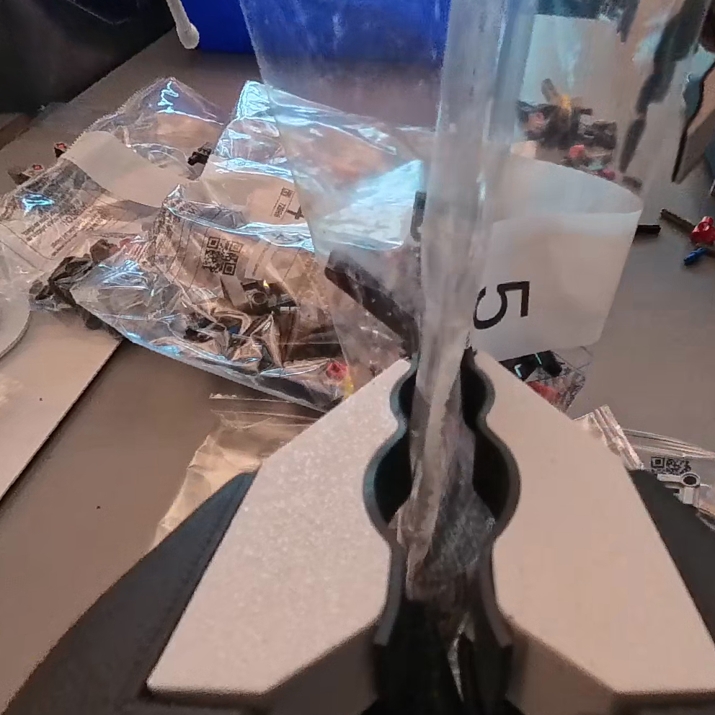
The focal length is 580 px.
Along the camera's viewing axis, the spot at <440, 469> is 5 in out.
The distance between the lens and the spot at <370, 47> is 6 in.
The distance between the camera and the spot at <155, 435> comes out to 10 in.
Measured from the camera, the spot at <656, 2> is 6 in away.
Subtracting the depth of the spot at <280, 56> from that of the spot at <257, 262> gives 4 in.
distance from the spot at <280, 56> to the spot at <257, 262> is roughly 5 in
